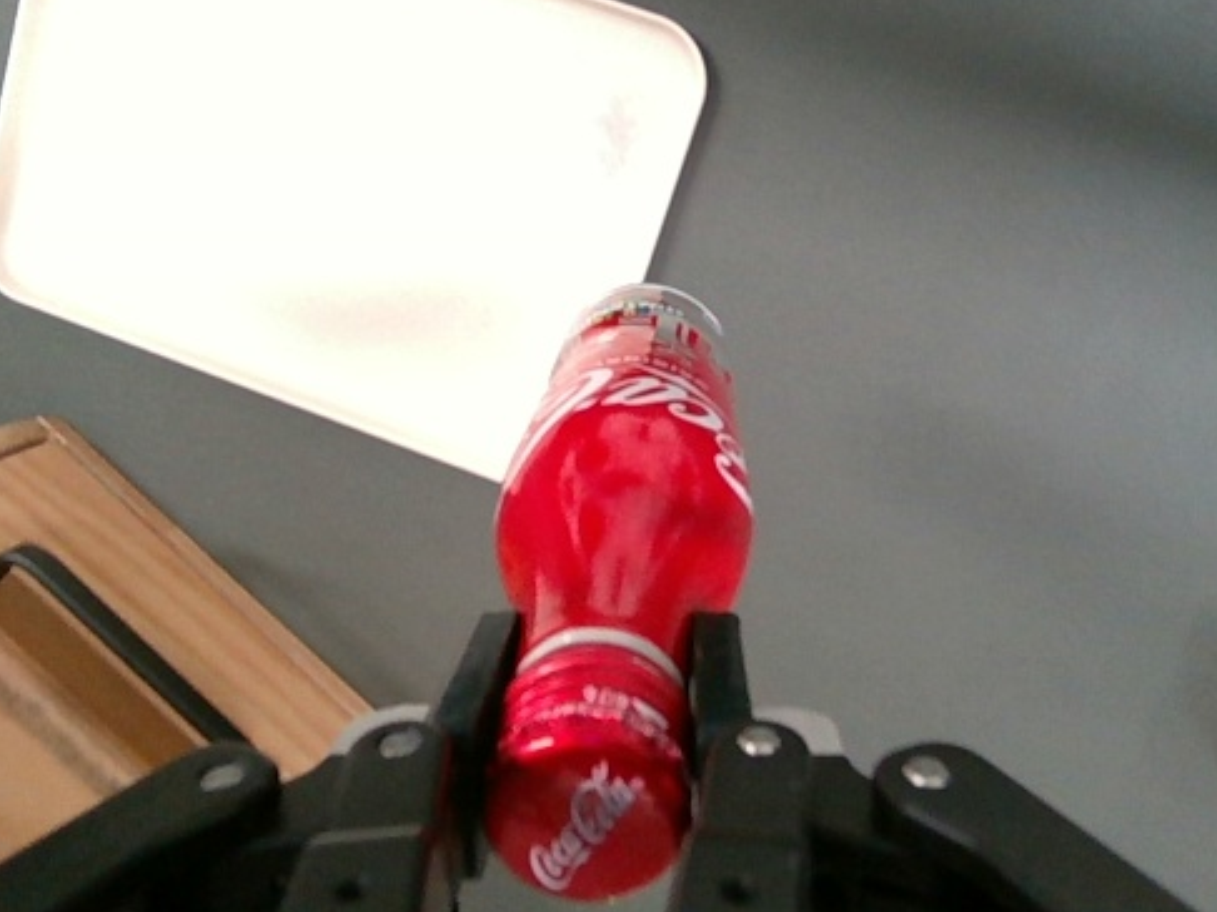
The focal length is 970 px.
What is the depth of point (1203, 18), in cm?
47.6
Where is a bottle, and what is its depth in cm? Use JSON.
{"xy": [627, 504], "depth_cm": 13.9}
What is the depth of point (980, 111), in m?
0.492
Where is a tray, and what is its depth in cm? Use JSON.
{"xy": [331, 159], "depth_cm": 52.8}
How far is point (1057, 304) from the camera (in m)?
0.504
